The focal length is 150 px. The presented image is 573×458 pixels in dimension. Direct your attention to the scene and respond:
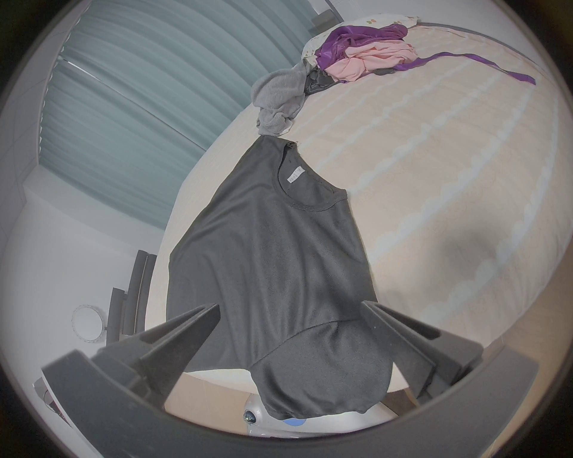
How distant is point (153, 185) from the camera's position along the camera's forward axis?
5.085 ft

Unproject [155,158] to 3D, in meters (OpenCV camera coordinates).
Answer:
(-1.452, -0.789, 1.306)

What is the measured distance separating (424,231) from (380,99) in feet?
0.827

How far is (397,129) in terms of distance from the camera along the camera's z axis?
15.9 centimetres

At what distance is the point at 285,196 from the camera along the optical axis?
24.3cm

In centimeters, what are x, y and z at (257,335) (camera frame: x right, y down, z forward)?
(-3.7, 13.9, 17.8)

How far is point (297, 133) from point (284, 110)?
10.2cm

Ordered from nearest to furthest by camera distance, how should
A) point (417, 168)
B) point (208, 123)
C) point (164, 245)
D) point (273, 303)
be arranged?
1. point (417, 168)
2. point (273, 303)
3. point (164, 245)
4. point (208, 123)

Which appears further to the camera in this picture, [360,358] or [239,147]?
[239,147]

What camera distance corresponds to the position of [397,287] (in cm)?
11.1

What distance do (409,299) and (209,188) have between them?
0.619 m

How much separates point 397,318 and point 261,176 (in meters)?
0.313

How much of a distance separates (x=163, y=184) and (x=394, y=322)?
229.1cm

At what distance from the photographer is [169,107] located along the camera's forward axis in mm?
977

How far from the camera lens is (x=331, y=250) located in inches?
6.46

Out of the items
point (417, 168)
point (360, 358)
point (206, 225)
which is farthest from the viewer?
point (206, 225)

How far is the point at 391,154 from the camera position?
0.511 feet

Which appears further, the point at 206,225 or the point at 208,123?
the point at 208,123

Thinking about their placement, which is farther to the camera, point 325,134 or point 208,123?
point 208,123

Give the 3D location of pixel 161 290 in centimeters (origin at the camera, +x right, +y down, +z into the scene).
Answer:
(-53.0, 26.2, 52.1)

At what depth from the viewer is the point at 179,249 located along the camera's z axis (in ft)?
1.583

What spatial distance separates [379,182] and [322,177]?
81mm

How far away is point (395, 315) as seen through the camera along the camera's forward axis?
6.4 cm
